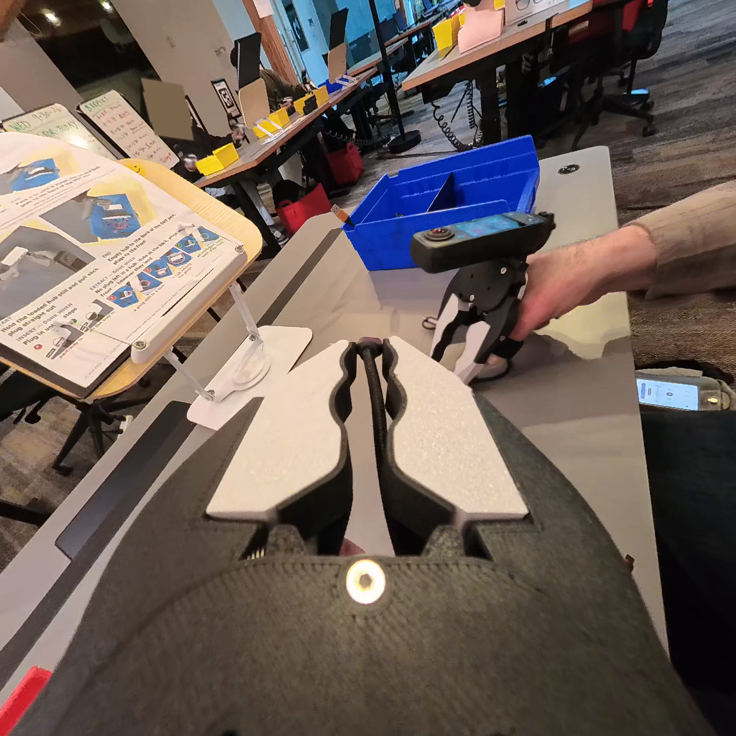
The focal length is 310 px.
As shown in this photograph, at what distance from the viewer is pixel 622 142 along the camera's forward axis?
6.270 feet

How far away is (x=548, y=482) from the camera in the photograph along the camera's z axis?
0.069 meters

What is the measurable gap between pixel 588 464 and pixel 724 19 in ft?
15.163

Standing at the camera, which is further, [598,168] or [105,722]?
[598,168]

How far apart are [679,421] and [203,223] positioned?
2.120ft

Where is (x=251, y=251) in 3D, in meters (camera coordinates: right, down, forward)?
(-0.181, -0.181, 0.480)

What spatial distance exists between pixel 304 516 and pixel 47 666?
1.708 feet

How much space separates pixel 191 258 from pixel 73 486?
2.027 m

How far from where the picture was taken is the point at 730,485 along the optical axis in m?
0.262

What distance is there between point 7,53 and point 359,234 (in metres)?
8.271

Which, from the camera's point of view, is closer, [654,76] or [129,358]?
[129,358]

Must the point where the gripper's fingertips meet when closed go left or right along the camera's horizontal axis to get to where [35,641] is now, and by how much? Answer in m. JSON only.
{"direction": "left", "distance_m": 0.393}

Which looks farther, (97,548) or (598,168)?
(598,168)

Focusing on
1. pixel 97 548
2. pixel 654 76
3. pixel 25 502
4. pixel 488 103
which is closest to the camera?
pixel 97 548

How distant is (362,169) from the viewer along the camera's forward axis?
3.365m

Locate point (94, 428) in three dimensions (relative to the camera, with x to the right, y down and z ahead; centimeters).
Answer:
(-148.8, 32.8, 168.0)

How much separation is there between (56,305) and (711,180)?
235.4 centimetres

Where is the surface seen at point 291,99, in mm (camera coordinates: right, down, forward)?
(-723, -2553, 2935)

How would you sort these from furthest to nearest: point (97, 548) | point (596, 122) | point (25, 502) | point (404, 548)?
point (596, 122) > point (25, 502) > point (97, 548) > point (404, 548)

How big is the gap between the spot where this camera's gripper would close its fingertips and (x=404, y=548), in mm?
224

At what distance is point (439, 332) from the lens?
368mm

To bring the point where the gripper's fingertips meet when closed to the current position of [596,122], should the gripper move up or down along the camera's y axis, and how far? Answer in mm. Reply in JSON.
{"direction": "up", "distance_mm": 1662}

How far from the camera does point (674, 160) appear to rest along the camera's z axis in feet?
5.313

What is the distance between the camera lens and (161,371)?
2184mm

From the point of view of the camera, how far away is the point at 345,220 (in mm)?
538

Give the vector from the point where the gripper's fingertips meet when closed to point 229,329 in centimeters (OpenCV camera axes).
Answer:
(-31.2, -7.5, 55.1)

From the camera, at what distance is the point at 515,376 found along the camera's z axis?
1.162ft
